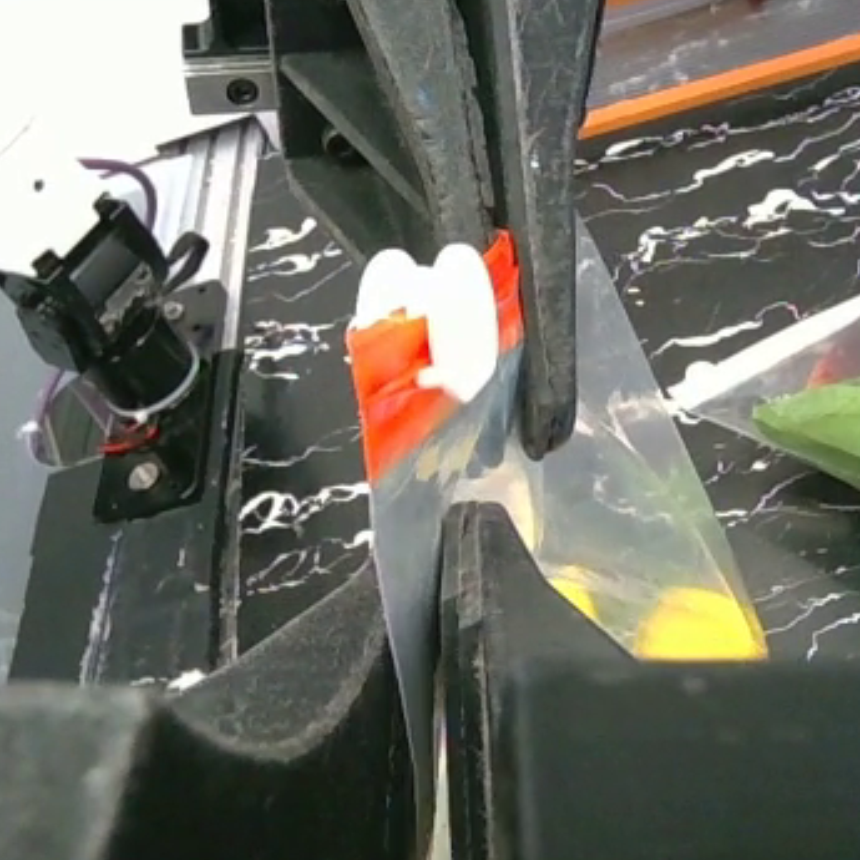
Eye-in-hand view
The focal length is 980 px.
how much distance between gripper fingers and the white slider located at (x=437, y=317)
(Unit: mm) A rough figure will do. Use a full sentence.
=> The gap from the gripper tips to the white slider located at (x=437, y=317) is around 40 millimeters.
